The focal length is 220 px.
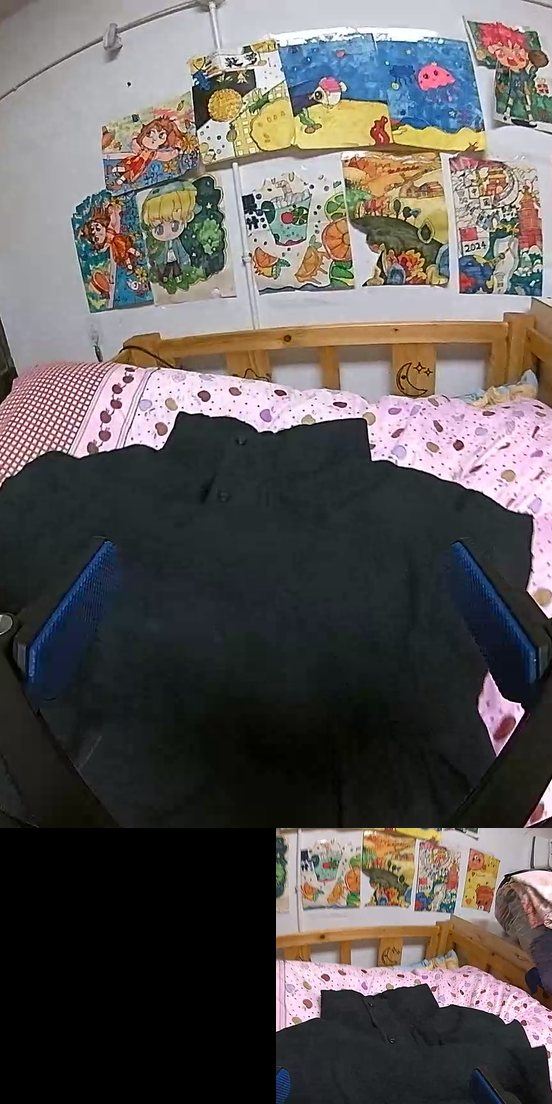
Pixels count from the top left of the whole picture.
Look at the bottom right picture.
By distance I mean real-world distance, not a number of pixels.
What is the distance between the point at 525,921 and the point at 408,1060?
583mm

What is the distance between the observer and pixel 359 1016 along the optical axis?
1.166 feet

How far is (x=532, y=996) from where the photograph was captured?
67.4 cm

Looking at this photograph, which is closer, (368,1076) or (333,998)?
(368,1076)

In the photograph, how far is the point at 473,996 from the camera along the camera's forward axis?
0.558 meters

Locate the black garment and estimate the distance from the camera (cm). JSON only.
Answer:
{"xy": [394, 1078], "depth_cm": 24.6}

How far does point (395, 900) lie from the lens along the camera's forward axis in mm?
997

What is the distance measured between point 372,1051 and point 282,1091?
0.672 ft

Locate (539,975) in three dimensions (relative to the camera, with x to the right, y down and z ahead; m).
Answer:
(0.396, 0.012, 0.598)

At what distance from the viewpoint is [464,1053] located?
313 mm

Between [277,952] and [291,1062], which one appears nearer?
[291,1062]

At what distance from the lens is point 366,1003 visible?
1.306 ft

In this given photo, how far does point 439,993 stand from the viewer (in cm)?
53.0

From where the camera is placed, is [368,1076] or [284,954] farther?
[284,954]

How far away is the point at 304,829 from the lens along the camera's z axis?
0.667 m

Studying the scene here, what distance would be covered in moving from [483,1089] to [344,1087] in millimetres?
187

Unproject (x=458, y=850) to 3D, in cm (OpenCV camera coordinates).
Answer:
(25.2, -61.9, 102.3)

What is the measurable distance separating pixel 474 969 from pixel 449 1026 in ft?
1.282
